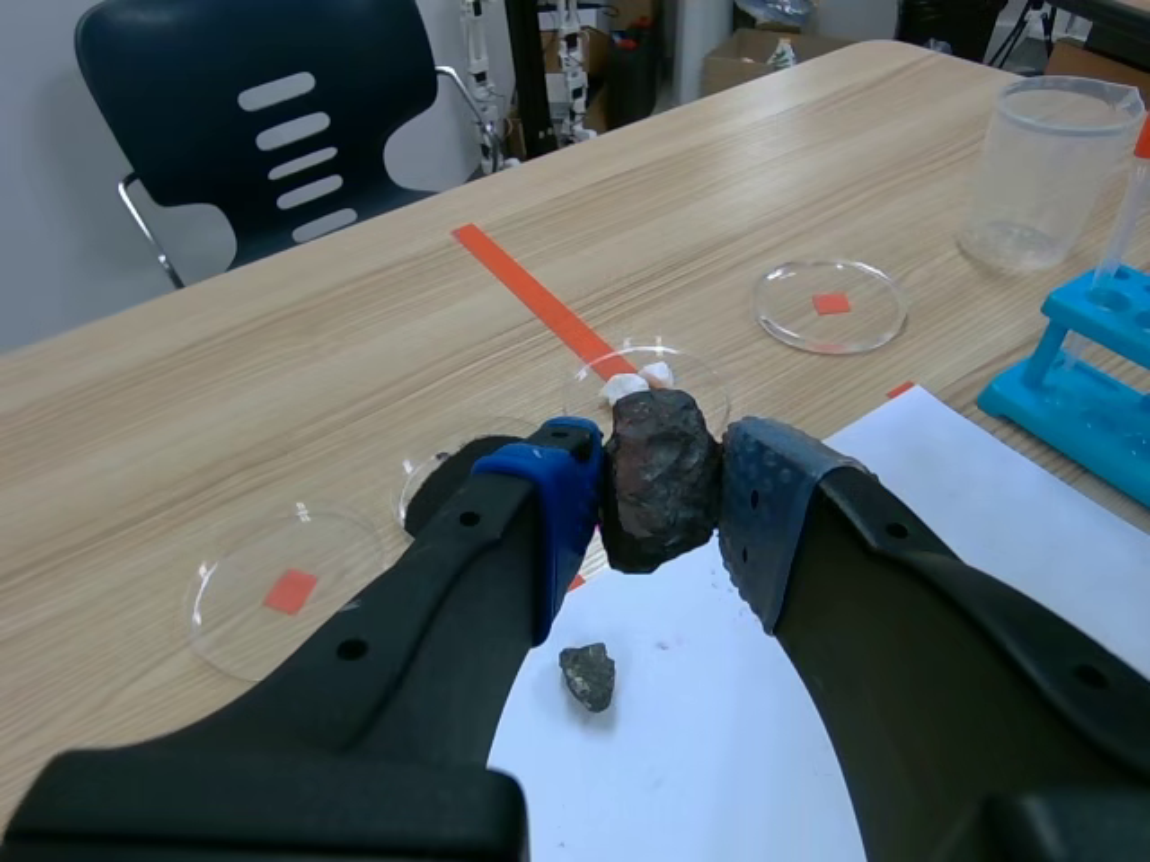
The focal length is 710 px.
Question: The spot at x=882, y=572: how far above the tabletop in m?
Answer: 0.19

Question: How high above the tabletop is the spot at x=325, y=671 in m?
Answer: 0.21

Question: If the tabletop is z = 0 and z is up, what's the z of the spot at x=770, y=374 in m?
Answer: 0.00

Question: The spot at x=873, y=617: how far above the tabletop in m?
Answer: 0.18

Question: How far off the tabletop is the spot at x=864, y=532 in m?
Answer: 0.19

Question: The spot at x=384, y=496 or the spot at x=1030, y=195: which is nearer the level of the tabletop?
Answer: spot at x=384, y=496

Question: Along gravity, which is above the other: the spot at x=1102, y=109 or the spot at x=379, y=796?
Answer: spot at x=379, y=796

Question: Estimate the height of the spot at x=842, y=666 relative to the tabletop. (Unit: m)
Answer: 0.17

